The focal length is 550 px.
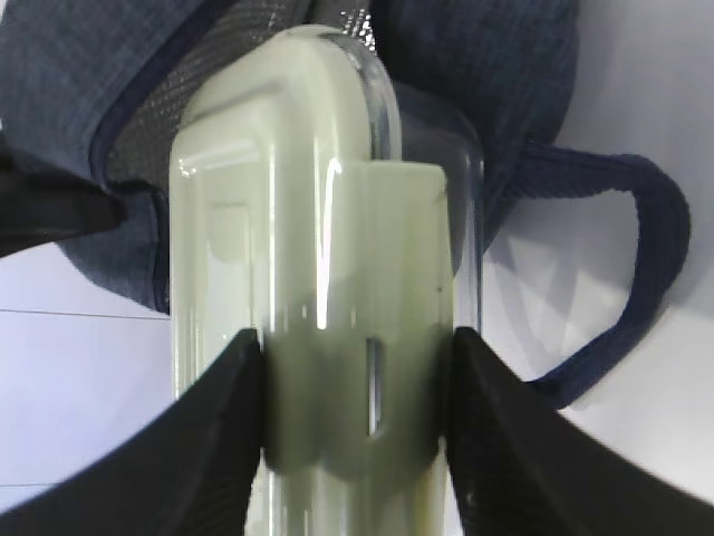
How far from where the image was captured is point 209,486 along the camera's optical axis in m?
0.071

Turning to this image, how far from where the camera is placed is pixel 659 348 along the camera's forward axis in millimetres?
202

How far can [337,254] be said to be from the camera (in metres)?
0.096

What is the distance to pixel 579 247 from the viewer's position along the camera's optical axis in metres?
0.241

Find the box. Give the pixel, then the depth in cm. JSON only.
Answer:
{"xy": [325, 247], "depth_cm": 9.7}

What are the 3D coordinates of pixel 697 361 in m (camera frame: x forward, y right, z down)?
(0.190, 0.117, 0.039)

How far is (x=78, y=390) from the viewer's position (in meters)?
1.136

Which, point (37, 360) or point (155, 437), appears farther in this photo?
point (37, 360)

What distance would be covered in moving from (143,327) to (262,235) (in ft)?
3.762

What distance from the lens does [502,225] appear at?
0.292 m

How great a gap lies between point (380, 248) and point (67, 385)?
1.222 meters

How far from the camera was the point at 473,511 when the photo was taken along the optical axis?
0.095 metres

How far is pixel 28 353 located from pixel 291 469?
3.822ft

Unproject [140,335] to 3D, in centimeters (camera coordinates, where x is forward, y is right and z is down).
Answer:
(115.6, -46.1, 18.5)

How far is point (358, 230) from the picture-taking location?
95 millimetres

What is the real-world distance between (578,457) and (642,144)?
179mm

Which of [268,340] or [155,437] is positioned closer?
[155,437]

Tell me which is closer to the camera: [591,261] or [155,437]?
[155,437]
